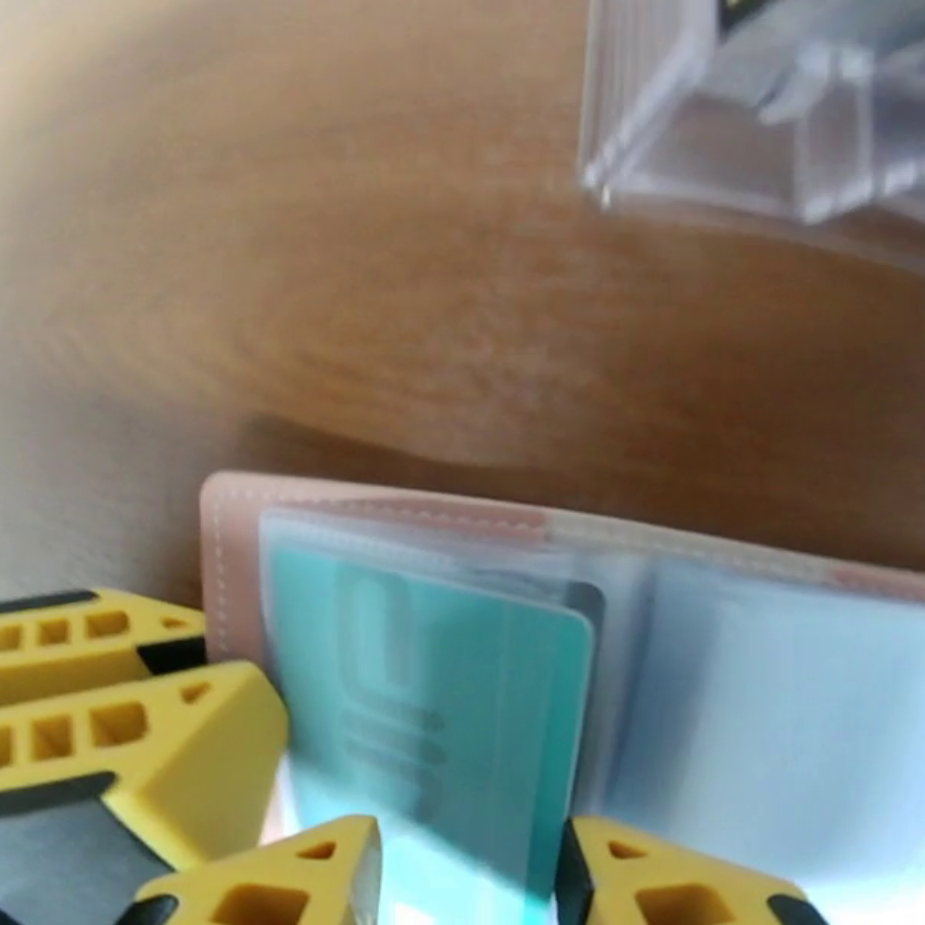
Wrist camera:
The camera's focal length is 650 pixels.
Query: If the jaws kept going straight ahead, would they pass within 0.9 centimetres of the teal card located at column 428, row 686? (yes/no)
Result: No
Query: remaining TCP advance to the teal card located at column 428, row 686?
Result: About 0.5 inches
